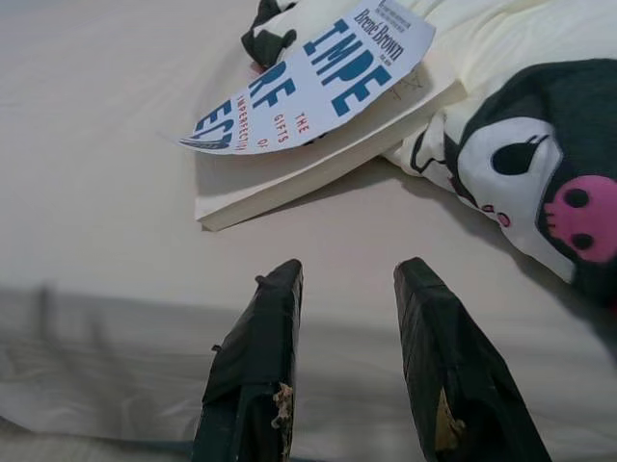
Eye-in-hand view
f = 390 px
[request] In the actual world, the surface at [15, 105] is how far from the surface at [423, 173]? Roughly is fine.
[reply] Just about 0.51 m.
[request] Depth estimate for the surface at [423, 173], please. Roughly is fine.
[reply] The surface at [423, 173] sits about 0.27 m away.
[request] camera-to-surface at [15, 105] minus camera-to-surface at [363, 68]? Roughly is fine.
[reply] The gap is 0.21 m.
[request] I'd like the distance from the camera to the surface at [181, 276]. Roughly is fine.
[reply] I'd say 0.27 m.
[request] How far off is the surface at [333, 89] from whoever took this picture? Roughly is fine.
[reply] 0.27 m from the camera.
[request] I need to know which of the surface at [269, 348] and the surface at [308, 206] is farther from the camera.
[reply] It's the surface at [308, 206].
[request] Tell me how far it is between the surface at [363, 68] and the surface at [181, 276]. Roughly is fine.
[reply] Roughly 0.19 m.
